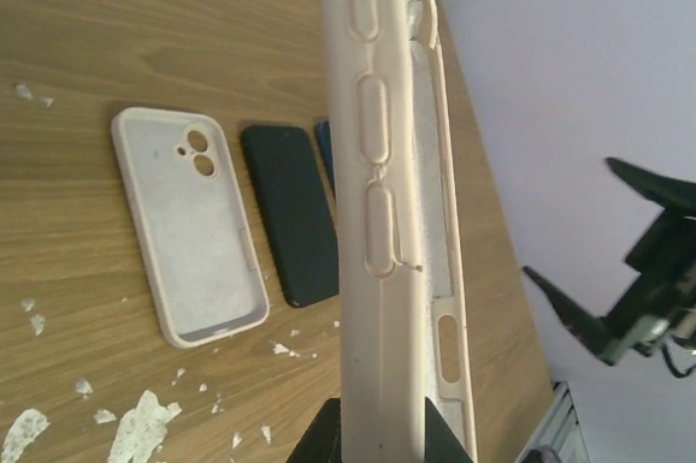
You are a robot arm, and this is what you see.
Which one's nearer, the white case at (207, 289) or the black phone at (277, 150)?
The white case
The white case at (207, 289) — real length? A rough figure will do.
Approximately 6 inches
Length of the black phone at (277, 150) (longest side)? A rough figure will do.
Approximately 6 inches
